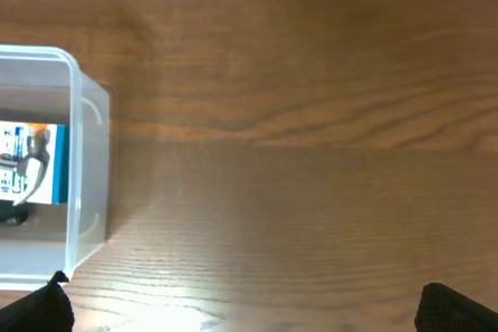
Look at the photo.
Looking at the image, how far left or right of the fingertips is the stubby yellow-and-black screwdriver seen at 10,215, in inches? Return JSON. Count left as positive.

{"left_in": 9.0}

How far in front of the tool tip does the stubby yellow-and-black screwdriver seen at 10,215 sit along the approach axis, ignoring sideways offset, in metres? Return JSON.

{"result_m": 0.236}

